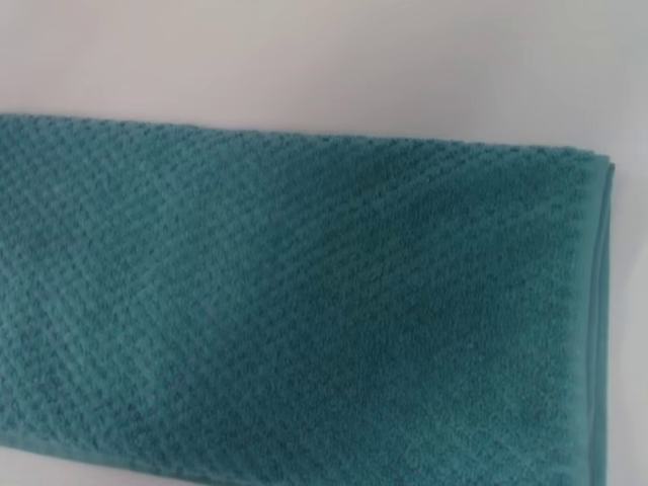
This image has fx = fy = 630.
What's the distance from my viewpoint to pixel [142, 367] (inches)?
11.6
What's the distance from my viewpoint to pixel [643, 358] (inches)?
10.8
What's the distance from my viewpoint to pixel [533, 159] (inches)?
11.1
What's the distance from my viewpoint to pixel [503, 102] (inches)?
11.6
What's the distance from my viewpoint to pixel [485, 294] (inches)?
11.0
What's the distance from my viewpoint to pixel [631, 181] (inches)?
11.1
